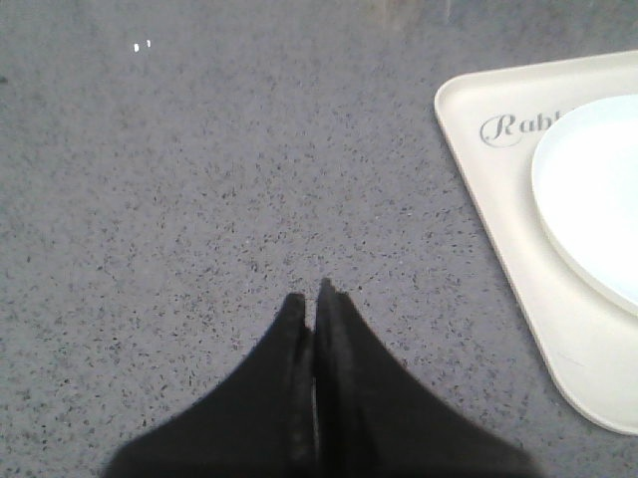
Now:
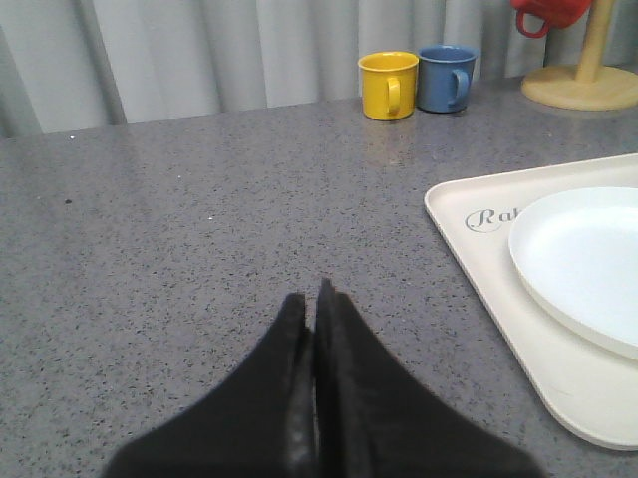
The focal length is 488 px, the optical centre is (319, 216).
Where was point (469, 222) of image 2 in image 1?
[484, 132]
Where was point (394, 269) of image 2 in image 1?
[393, 194]
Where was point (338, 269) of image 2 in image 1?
[329, 192]
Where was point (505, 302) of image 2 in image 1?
[518, 243]
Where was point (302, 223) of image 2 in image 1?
[287, 125]
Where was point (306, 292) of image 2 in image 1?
[292, 221]
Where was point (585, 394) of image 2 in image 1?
[596, 364]
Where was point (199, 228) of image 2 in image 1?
[165, 127]
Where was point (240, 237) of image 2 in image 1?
[214, 142]
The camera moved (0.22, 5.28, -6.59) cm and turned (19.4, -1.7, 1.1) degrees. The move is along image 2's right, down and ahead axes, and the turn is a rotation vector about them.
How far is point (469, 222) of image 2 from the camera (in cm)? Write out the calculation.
Match in image 1: (484, 132)
Lens distortion: small
Corrected for the turn = (484, 132) rotated by (-19.4, 1.7, -1.1) degrees = (500, 295)
Parallax in y = 295 - 222 = 73 px
Pixels from centre = 295 - 216 = 79 px
Depth = (focal length * move down - pixels from centre * move ahead) / parallax = (488 * 5.28 - 79 * (-6.59)) / 73 = (2576.64 - (-520.61)) / 73 = 3097.25 / 73 = 42.4 cm
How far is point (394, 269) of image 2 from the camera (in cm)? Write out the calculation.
Match in image 1: (393, 194)
Lens distortion: small
Corrected for the turn = (393, 194) rotated by (-19.4, 1.7, -1.1) degrees = (413, 362)
Parallax in y = 362 - 269 = 93 px
Pixels from centre = 362 - 216 = 146 px
Depth = (focal length * move down - pixels from centre * move ahead) / parallax = (488 * 5.28 - 146 * (-6.59)) / 93 = (2576.64 - (-962.14)) / 93 = 3538.78 / 93 = 38.1 cm
